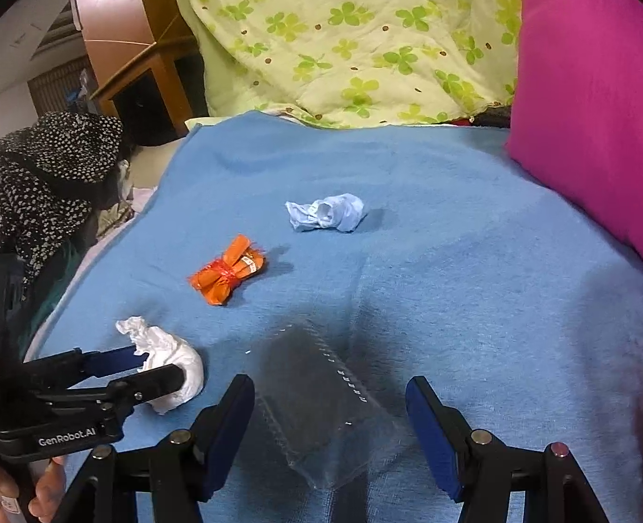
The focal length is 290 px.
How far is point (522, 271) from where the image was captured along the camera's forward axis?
197 mm

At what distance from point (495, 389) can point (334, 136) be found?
1.779 ft

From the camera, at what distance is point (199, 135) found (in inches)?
24.40

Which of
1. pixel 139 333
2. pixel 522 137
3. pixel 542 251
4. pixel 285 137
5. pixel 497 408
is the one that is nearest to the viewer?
pixel 497 408

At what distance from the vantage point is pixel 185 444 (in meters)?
0.06

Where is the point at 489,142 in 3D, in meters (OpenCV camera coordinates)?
(0.302, -0.229, 0.435)

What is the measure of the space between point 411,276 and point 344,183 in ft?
0.63

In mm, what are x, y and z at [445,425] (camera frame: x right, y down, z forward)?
(39, 50, 74)

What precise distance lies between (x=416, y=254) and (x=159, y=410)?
239 mm

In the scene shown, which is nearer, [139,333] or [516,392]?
[516,392]

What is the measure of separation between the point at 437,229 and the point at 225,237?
9.49 inches

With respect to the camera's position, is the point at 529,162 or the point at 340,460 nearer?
the point at 340,460

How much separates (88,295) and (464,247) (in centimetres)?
52.1

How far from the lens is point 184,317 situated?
25.3 cm

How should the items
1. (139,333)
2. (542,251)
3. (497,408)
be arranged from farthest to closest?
(542,251), (139,333), (497,408)

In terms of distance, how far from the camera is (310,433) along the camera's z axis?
5.66 inches

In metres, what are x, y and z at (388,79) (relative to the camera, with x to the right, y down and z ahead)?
(0.170, -0.495, 0.649)

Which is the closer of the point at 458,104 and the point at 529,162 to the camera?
the point at 529,162

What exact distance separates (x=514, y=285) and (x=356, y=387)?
14.6 cm

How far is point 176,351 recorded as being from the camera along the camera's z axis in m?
0.18

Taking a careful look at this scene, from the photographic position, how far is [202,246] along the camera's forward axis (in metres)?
0.34

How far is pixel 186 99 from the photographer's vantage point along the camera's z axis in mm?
821

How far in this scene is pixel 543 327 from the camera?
0.516 feet
